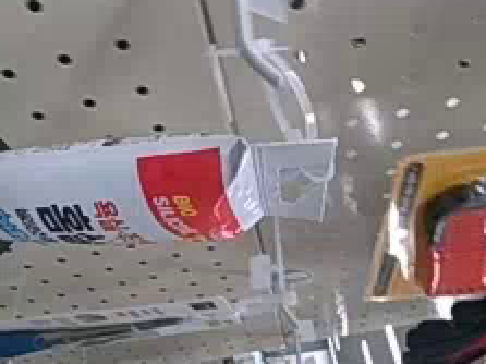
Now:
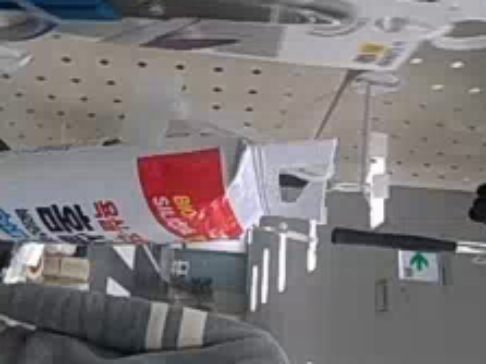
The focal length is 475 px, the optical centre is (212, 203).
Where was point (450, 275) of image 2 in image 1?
out of view
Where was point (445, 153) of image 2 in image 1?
[399, 300]
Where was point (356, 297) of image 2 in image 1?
out of view
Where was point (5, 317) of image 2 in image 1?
out of view
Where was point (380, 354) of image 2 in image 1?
out of view
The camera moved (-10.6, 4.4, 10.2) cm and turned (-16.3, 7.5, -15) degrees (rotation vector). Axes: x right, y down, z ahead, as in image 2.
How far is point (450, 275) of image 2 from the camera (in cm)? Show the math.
In image 1: out of view, so can't triangulate
Depth by eye ≈ 288.3 cm
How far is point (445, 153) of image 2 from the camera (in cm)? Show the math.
In image 1: (399, 300)
Lens distortion: small
Without the rotation = (399, 300) rotated by (16.3, -7.5, 15) degrees = (315, 198)
Disparity in x = 315 − 445 = -130 px
Pixels from centre = 315 − 212 = 103 px
Depth = (focal length × move right − pixels from centre × move ahead) ÷ disparity = (475 × (-10.6) − 103 × 10.2) ÷ (-130) = (-5035 − 1050.6) ÷ (-130) = -6085.6 ÷ (-130) = 46.8 cm
